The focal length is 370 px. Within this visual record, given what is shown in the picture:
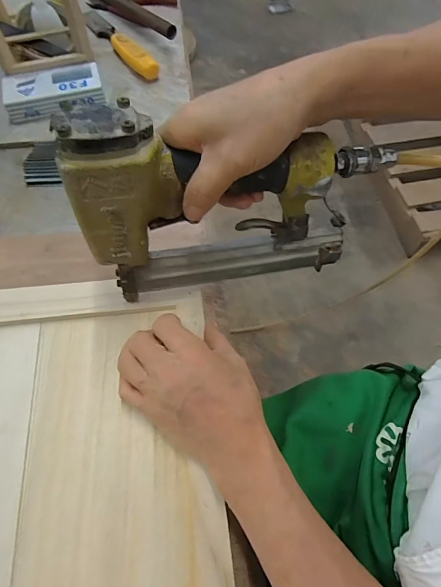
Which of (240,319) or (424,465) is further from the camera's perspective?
(240,319)

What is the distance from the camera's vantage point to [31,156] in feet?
1.553

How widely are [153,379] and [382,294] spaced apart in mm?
988

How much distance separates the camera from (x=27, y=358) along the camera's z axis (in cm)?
33.6

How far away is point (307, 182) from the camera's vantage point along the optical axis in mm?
274

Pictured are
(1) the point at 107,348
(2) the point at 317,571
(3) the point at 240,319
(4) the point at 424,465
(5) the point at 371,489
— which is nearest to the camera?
(2) the point at 317,571

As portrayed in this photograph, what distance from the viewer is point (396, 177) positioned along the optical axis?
128.3 cm

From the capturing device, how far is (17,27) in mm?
537

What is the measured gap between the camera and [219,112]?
0.232 meters

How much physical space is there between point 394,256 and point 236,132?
1156 mm

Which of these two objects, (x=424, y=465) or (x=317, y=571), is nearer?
(x=317, y=571)

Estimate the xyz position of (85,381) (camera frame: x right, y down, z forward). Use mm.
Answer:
(-118, 77, 328)

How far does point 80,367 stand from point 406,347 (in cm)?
102.8

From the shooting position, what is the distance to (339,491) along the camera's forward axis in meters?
0.324

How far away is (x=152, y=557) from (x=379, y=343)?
0.975 meters

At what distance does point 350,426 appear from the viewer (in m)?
0.338

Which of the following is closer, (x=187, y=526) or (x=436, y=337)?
(x=187, y=526)

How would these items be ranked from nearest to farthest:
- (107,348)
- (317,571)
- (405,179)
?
(317,571), (107,348), (405,179)

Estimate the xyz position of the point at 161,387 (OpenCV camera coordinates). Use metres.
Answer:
(-0.044, 0.069, 0.275)

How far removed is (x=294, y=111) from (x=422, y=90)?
9.7 centimetres

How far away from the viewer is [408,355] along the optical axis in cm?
110.2

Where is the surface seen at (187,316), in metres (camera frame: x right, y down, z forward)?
(-0.031, 0.022, 0.351)

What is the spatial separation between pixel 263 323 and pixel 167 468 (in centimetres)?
83.4
